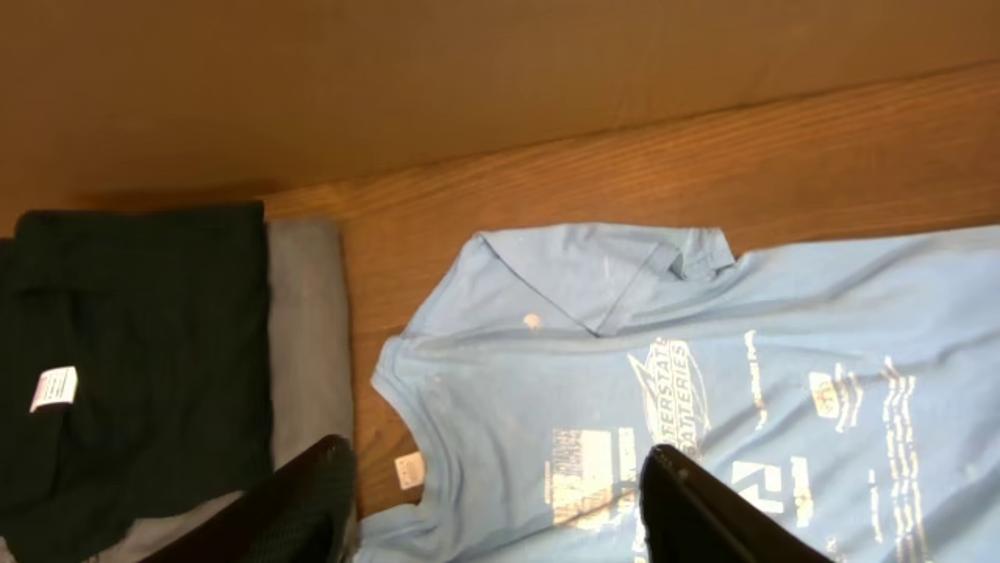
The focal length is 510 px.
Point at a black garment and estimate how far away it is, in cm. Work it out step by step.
Position in the image: (133, 290)
Endpoints: (129, 216), (136, 516)
Span in the image = sqrt((136 - 129)^2 + (516 - 216)^2) = 300 px
Real span ≈ 22.4 cm
Depth = focal length * real span / span in the image = 510 * 22.4 / 300 = 38.1 cm
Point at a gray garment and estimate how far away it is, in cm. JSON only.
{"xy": [307, 326], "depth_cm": 42.1}
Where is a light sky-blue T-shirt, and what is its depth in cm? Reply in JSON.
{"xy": [602, 341], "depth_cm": 47.2}
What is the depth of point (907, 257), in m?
0.49
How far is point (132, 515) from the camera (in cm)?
33.8
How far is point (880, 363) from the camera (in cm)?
46.1
